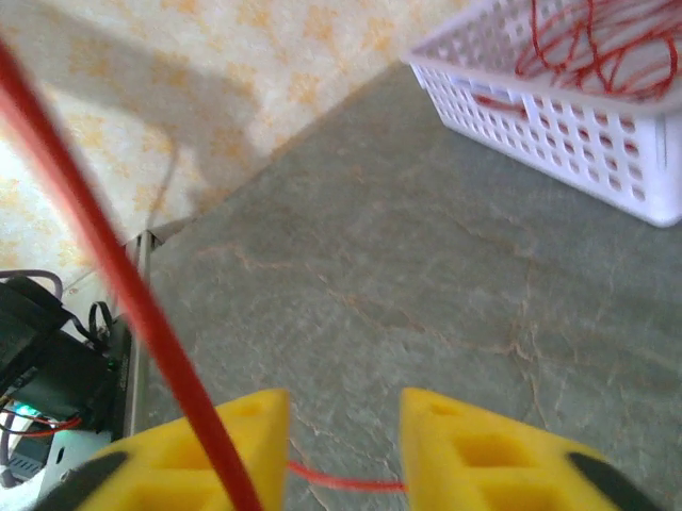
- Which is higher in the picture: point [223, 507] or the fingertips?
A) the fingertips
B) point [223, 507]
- A
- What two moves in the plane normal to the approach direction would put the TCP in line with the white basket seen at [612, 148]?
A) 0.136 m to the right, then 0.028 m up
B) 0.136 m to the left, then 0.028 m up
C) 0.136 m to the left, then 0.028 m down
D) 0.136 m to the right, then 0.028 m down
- A
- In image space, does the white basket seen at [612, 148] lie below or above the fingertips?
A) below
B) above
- B
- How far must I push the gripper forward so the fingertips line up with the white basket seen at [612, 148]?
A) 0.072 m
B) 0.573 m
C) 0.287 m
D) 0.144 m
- D
